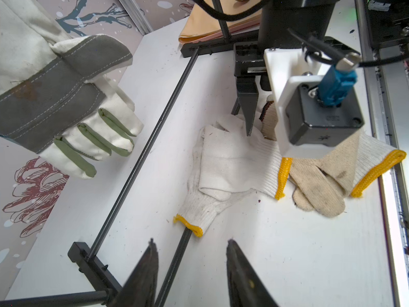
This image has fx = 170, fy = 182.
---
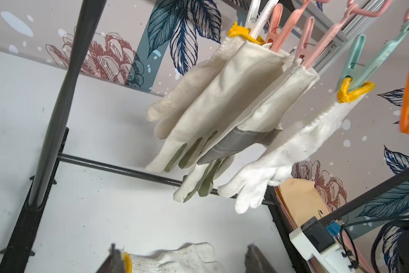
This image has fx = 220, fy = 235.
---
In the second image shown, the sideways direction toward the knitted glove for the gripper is right.
